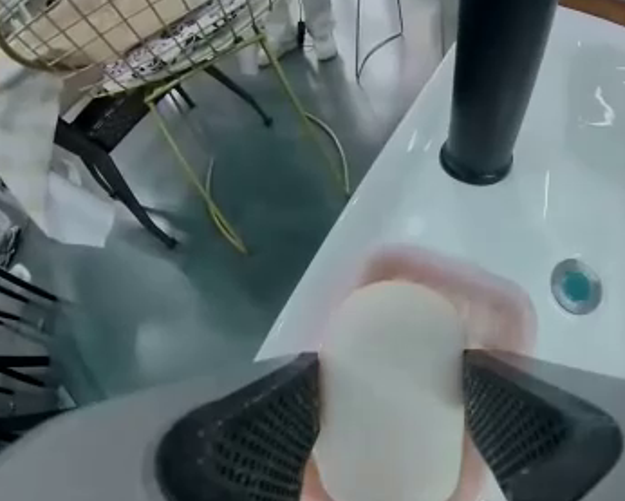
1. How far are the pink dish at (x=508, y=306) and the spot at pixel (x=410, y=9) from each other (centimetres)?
174.3 cm
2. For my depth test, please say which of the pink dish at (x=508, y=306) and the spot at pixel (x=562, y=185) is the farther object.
the spot at pixel (x=562, y=185)
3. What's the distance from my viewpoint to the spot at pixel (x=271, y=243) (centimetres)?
77.2 cm
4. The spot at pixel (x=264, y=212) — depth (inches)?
32.2 in
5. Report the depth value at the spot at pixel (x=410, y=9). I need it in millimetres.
1106 mm
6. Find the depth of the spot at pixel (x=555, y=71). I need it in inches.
6.2 in
